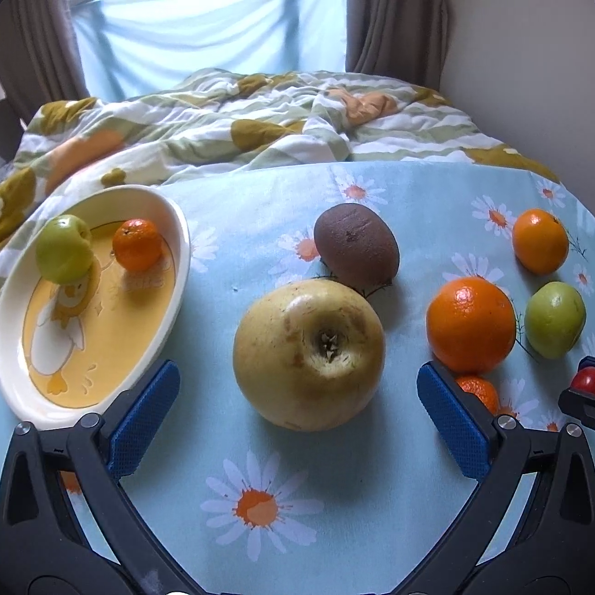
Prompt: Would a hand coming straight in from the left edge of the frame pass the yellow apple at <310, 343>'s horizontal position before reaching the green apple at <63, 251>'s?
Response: No

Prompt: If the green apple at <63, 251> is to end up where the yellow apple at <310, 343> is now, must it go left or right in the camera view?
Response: Right

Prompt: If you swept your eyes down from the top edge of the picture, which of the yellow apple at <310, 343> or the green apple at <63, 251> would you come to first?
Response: The green apple

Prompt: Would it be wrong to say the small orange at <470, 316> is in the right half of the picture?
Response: No

